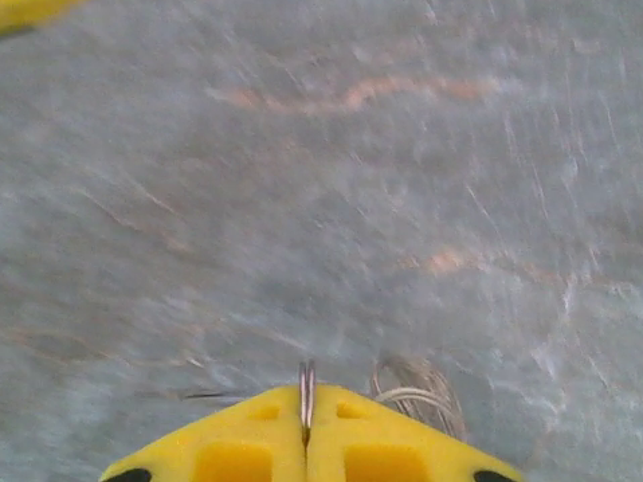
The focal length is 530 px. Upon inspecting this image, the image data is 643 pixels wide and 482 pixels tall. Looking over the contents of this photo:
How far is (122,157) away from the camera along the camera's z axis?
1.138 ft

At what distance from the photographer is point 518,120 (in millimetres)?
282

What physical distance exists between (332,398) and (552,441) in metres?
0.199

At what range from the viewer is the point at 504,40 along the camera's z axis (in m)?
0.295

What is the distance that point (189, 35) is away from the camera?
14.06 inches

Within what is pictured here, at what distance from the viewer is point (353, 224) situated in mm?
293

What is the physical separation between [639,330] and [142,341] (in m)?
0.260

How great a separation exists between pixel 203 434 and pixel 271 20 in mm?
319

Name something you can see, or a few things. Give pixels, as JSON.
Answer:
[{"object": "ring", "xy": [308, 380]}]

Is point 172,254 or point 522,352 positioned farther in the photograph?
point 172,254

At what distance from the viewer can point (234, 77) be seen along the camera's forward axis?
1.111ft

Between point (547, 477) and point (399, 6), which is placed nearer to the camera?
point (547, 477)

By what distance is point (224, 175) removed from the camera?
1.057ft

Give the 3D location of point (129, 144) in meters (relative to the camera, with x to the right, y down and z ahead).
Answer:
(-0.129, -0.065, 0.348)

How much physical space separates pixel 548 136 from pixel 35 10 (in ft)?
0.791

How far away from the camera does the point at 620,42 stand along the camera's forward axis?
0.910 feet

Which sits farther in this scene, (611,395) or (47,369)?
(47,369)

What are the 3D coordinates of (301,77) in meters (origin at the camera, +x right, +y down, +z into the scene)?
(-0.013, -0.103, 0.325)
